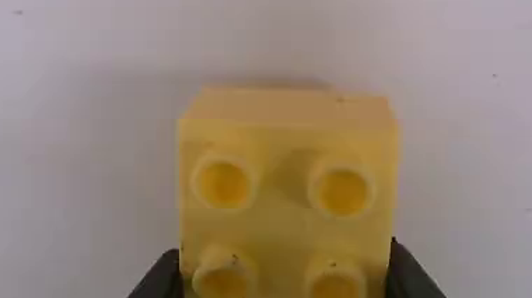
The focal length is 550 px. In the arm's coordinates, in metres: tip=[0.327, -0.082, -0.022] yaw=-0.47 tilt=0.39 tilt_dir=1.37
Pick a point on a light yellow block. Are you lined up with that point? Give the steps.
Light yellow block: at (290, 214)
Spot straight below the gripper: (283, 277)
Gap right in the picture ~ 0.003 m
Gap up in the picture ~ 0.015 m
Picture right, in the arm's axes = (cos(yaw), sin(yaw)) = (cos(-0.47), sin(-0.47)) = (0.892, -0.453)
Picture up, in the arm's axes = (-sin(yaw), cos(yaw)) = (0.453, 0.892)
Move = gap right * picture right + gap up * picture up = 0.003 * (0.892, -0.453) + 0.015 * (0.453, 0.892) = (0.009, 0.012) m
New position = tip + move = (0.327, -0.082) + (0.009, 0.012) = (0.336, -0.070) m
Length of the move = sqrt(0.009**2 + 0.012**2) = 0.015 m
Lined up (within 0.02 m)? 0.015 < 0.02, so yes
